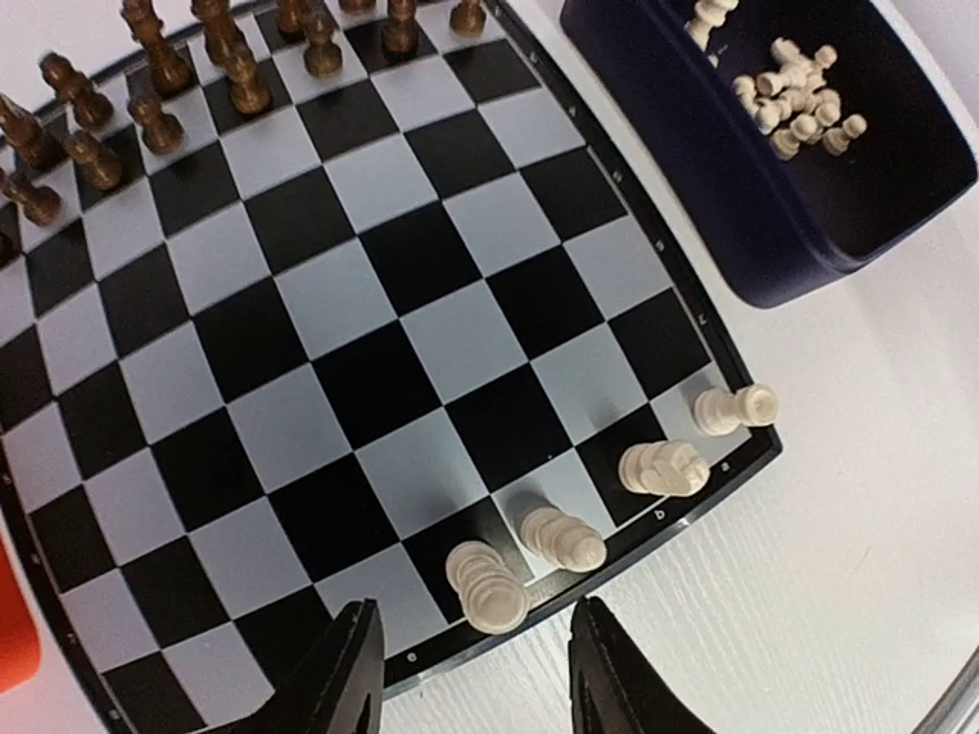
tool tip to the dark blue tray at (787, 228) along axis - 10.2 cm
the board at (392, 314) left/right from fingers - 2.7 cm left
the board forward distance from tips along the tool axis - 9.5 cm
gripper-frame in-plane end effector move to the dark blue tray - 11.1 cm right, then 6.2 cm up
Up or down in image to aim the jaws at the board - up
